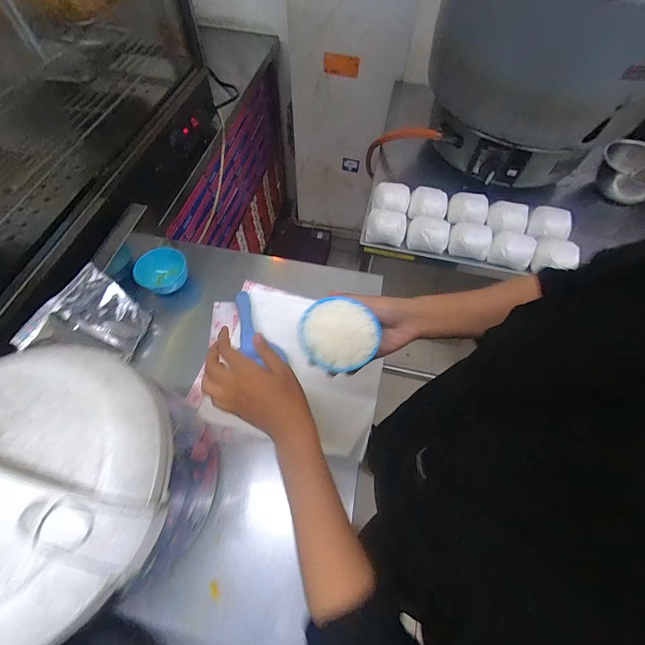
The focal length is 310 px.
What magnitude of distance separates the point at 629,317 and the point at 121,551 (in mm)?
558

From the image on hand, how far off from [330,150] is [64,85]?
2.956 feet

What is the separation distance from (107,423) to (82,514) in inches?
2.81

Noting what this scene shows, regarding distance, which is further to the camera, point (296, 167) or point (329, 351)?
point (296, 167)

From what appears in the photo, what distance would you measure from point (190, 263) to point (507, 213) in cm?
68.5

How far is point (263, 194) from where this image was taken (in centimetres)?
148.9

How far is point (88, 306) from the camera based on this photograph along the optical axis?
0.480 m

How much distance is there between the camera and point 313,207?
5.359 feet

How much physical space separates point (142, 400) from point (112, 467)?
60 mm

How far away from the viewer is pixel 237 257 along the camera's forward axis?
0.697 metres

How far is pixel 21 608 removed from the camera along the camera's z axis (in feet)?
0.687

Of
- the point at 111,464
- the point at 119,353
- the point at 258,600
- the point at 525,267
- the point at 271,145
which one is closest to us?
the point at 111,464

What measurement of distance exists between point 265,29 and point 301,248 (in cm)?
94.1

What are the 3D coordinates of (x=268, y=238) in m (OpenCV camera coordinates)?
(-0.306, -0.477, 1.767)

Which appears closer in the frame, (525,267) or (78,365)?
(78,365)

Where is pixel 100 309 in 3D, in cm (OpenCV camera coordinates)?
(-35.5, -2.1, 49.8)

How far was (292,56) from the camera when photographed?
102.8cm

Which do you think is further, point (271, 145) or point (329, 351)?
point (271, 145)

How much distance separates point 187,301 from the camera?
65.8 centimetres

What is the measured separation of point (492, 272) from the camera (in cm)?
67.7

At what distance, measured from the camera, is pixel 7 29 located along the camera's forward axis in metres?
0.703

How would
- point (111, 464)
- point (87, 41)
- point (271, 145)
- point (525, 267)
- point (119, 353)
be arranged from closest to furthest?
point (111, 464) < point (119, 353) < point (525, 267) < point (87, 41) < point (271, 145)

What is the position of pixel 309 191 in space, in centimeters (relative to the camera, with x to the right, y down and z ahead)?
(-6.3, -65.7, 156.7)
